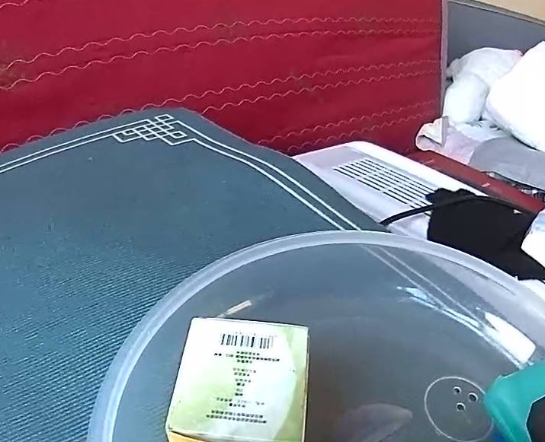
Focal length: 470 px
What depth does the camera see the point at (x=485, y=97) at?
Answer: Approximately 1.080m.
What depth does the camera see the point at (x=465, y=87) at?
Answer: Approximately 1.094m.
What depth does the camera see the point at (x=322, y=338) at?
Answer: Approximately 0.219m.
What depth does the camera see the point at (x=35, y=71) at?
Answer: Approximately 0.493m.
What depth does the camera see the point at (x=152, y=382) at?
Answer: Approximately 0.165m.
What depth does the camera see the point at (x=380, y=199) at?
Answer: Approximately 0.596m.
